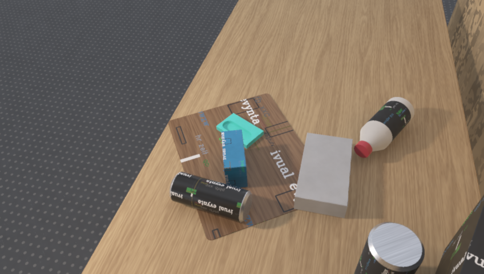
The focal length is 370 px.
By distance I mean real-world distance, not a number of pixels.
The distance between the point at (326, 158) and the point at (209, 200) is 221 millimeters.
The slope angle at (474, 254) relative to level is 0°.
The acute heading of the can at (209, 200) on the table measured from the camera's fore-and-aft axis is 66°.
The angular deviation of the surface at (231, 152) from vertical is 90°.
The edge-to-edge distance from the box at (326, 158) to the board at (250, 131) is 89 millimeters.
